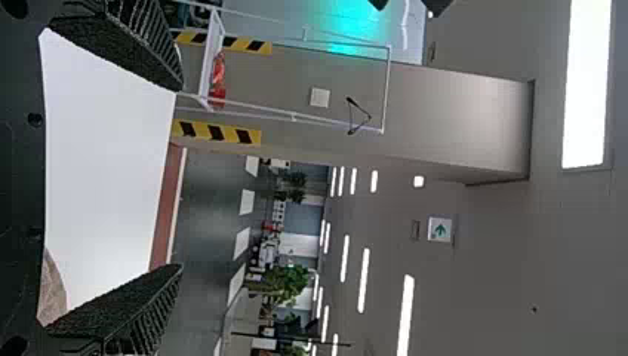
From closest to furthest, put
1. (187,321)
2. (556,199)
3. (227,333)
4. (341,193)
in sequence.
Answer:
(556,199) → (187,321) → (227,333) → (341,193)

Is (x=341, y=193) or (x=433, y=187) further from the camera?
(x=341, y=193)

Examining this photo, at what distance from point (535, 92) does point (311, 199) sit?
7.971 m

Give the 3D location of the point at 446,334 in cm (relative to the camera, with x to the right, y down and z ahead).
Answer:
(129.1, 154.0, 310.6)

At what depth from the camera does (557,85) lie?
83.14 inches

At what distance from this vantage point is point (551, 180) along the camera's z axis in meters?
2.056

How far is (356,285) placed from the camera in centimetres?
709.1

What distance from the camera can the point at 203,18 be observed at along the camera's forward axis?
2222 millimetres

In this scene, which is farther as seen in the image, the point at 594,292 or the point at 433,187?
the point at 433,187

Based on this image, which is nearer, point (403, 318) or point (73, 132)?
point (73, 132)

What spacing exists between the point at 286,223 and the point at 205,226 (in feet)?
19.235

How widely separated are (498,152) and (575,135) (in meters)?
0.438

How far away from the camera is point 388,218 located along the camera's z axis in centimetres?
548.0

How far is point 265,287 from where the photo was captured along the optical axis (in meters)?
8.537

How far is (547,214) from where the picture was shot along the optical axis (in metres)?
2.059

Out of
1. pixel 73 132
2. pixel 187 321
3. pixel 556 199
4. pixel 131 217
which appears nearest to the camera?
pixel 73 132

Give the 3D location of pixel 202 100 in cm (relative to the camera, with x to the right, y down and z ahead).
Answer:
(-65.2, -44.5, 186.3)

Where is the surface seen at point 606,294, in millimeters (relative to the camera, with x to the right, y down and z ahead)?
(1490, 600, 1622)

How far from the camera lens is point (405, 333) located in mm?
4093

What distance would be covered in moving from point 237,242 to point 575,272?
5840 millimetres

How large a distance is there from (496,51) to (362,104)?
159.4 centimetres

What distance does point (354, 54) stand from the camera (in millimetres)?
2269

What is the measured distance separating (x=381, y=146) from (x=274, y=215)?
7.969 m
